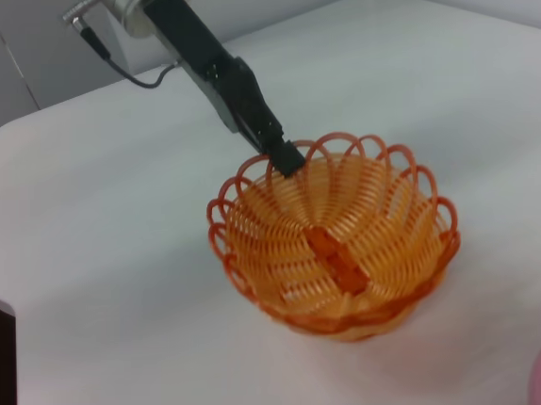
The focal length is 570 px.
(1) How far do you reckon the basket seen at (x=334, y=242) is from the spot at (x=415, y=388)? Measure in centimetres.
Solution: 11.7 centimetres
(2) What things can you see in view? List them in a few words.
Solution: Woven basket, reddish-orange object, black gripper, cable, white surface.
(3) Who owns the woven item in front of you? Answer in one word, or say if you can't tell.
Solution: Unknown
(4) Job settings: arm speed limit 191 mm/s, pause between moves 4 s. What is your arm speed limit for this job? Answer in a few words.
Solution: 191 mm/s
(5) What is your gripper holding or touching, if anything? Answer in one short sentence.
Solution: My gripper appears to be at the rim of an orange woven basket.
